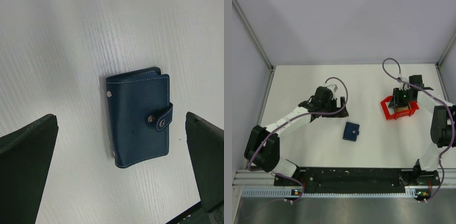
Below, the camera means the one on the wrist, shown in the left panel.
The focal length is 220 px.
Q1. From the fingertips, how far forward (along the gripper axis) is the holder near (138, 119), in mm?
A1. approx. 54 mm

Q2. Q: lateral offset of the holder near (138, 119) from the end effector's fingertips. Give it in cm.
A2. 2.0 cm right

